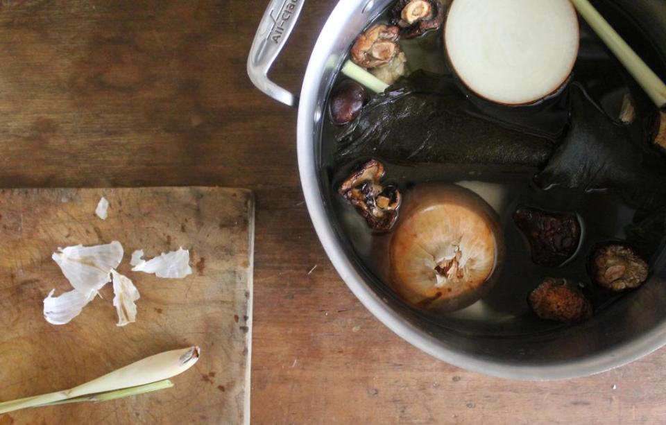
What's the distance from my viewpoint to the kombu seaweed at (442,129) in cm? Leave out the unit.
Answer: 56.3
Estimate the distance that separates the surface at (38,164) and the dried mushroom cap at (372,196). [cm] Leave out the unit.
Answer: 24.2
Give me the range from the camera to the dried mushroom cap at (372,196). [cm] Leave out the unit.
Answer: 55.4
